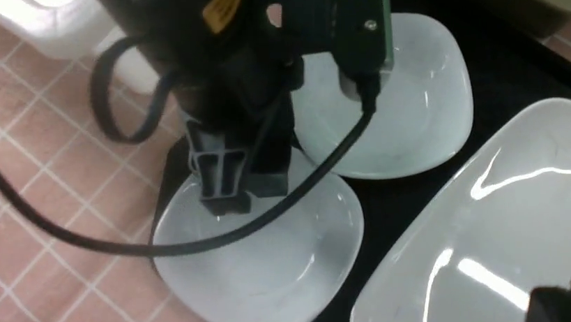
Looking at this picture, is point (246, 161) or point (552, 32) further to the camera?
point (552, 32)

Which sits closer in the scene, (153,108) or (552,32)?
(153,108)

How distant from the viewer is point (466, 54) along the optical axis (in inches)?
18.65

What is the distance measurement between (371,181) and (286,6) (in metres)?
0.17

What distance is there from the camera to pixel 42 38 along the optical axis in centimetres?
36.1

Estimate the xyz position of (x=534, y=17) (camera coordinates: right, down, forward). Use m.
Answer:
(0.174, -0.101, 0.432)

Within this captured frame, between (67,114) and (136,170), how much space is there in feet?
0.25

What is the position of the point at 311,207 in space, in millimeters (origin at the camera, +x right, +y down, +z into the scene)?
(18, 32, 444)

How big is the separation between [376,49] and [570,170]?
20.3 cm

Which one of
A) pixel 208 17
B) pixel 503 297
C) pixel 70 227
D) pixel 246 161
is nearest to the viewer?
pixel 208 17

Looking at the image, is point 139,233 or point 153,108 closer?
point 153,108

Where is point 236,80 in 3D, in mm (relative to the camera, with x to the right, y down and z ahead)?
(-23, -38, 306)

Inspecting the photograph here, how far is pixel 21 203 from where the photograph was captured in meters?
0.48

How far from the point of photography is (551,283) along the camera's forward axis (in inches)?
15.84

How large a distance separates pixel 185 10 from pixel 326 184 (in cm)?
20.2

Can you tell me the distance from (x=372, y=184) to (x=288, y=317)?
0.11m

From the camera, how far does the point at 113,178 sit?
1.583 ft

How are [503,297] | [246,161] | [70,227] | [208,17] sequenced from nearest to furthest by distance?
[208,17], [246,161], [503,297], [70,227]

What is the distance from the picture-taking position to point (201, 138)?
331 mm

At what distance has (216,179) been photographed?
1.057 ft

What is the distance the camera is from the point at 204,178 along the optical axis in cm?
32.5

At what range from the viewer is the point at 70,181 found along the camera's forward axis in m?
0.49

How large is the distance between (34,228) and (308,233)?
0.20 metres
